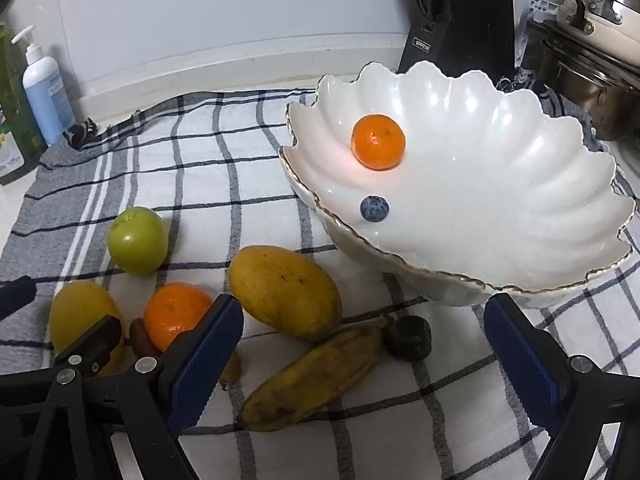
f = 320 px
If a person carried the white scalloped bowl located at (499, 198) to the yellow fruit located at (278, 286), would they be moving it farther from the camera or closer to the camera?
closer
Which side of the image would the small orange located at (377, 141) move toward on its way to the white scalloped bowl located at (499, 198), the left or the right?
right
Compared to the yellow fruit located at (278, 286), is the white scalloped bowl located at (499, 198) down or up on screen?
up
